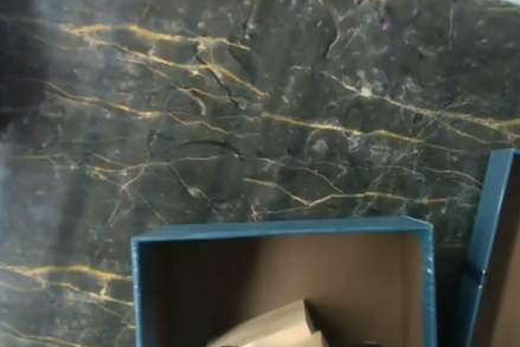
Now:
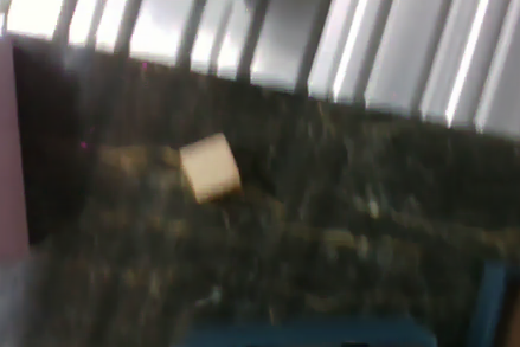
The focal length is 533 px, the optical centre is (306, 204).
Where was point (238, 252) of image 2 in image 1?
[216, 145]
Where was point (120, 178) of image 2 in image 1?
[82, 62]
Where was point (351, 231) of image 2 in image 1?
[340, 120]
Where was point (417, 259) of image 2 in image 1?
[415, 151]
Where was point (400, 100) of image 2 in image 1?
out of view
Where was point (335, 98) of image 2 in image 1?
out of view
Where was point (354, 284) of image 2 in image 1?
[345, 180]
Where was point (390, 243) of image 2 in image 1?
[385, 133]
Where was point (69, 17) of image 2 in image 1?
out of view
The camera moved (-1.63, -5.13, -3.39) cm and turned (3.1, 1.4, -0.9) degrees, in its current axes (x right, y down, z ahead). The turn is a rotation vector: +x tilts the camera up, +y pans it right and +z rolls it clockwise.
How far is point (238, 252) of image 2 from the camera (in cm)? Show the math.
In image 1: (216, 145)
Lens distortion: small
Without the rotation = (216, 145) rotated by (-3.1, -1.4, 0.9) degrees = (204, 172)
Parallax in y = 172 − 252 = -80 px
Pixels from centre = 172 − 204 = -32 px
Depth = (focal length × move down − pixels from centre × move ahead) / parallax = (533 × (-5.13) − (-32) × (-3.39)) / (-80) = (-2734.29 − 108.48) / (-80) = -2842.77 / (-80) = 35.5 cm
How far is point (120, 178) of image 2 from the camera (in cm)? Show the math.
In image 1: (82, 62)
Lens distortion: small
Without the rotation = (82, 62) rotated by (-3.1, -1.4, 0.9) degrees = (72, 88)
Parallax in y = 88 − 178 = -90 px
Pixels from centre = 88 − 204 = -116 px
Depth = (focal length × move down − pixels from centre × move ahead) / parallax = (533 × (-5.13) − (-116) × (-3.39)) / (-90) = (-2734.29 − 393.24) / (-90) = -3127.53 / (-90) = 34.8 cm
